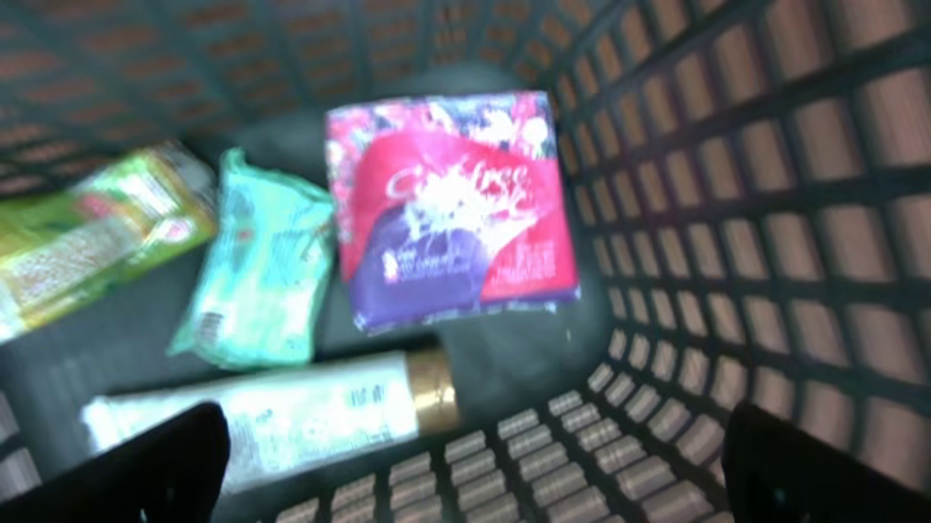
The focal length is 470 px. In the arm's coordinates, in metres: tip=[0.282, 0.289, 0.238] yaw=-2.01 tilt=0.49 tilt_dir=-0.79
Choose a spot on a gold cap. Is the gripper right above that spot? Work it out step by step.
Gold cap: at (428, 363)
Going straight down, the gripper lands at: (410, 326)
Gap right in the picture: about 0.011 m
Gap up in the picture: about -0.024 m
Picture right, in the arm's axes = (cos(yaw), sin(yaw)) = (cos(-2.01), sin(-2.01)) = (-0.425, -0.905)
Picture up, in the arm's axes = (-sin(yaw), cos(yaw)) = (0.905, -0.425)
Move = gap right * picture right + gap up * picture up = 0.011 * (-0.425, -0.905) + (-0.024) * (0.905, -0.425) = (-0.026, 0.000) m
Target = tip + move = (0.282, 0.289) + (-0.026, 0.000) = (0.256, 0.289) m
Length of the move = sqrt((-0.026)^2 + 0.000^2) = 0.026 m
Lined up (within 0.02 m)? 0.026 >= 0.02, so no
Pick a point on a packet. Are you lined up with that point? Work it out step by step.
Packet: at (248, 327)
Going straight down, the gripper lands at: (410, 326)
Gap right in the picture: about -0.093 m
Gap up in the picture: about -0.004 m
Picture right, in the arm's axes = (cos(yaw), sin(yaw)) = (cos(-2.01), sin(-2.01)) = (-0.425, -0.905)
Picture up, in the arm's axes = (-sin(yaw), cos(yaw)) = (0.905, -0.425)
Move = gap right * picture right + gap up * picture up = -0.093 * (-0.425, -0.905) + (-0.004) * (0.905, -0.425) = (0.036, 0.086) m
Target = tip + move = (0.282, 0.289) + (0.036, 0.086) = (0.318, 0.375) m
Length of the move = sqrt(0.036^2 + 0.086^2) = 0.093 m
Lined up (within 0.02 m)? 0.093 >= 0.02, so no
